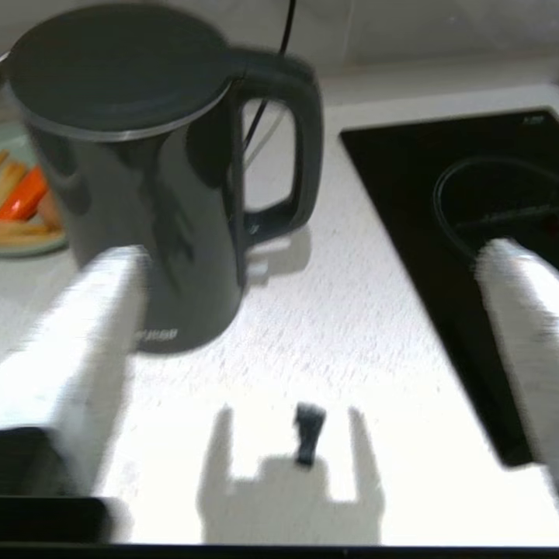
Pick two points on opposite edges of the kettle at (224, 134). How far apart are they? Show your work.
Real size ≈ 17.8 cm
Edge pixels: (61, 213), (319, 89)
Size in the image = √((319 - 61)² + (213 - 89)²) = 286 px
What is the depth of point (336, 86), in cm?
64.9
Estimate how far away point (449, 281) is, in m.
0.508
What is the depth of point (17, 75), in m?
0.274
